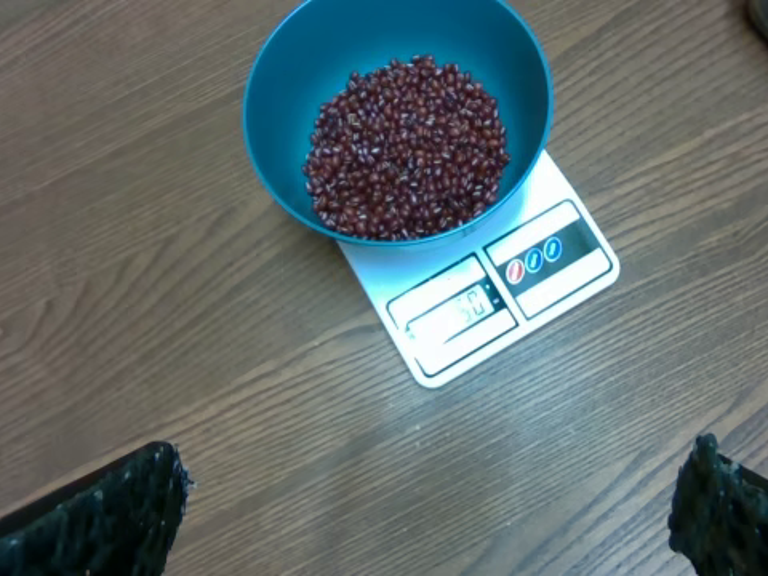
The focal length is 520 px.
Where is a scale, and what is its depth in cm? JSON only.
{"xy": [469, 293], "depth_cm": 33.5}
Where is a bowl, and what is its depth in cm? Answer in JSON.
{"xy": [341, 37], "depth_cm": 32.3}
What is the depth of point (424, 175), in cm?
31.7
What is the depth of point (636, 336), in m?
0.340
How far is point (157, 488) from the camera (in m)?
0.088
